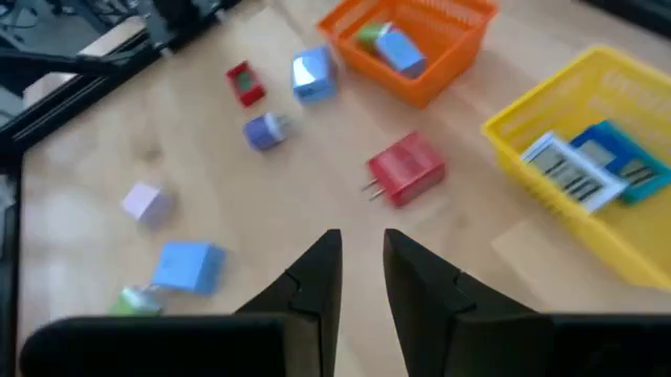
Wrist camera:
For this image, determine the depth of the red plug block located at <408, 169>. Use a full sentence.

In camera coordinates, the red plug block located at <408, 169> has a depth of 29.5 cm.

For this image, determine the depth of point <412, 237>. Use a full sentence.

In camera coordinates, point <412, 237> has a depth of 29.4 cm.

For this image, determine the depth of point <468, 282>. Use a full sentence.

In camera coordinates, point <468, 282> has a depth of 6.9 cm.

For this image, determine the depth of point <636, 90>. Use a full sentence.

In camera coordinates, point <636, 90> has a depth of 24.9 cm.

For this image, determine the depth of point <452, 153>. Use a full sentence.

In camera coordinates, point <452, 153> has a depth of 31.8 cm.

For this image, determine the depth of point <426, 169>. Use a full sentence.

In camera coordinates, point <426, 169> has a depth of 28.9 cm.

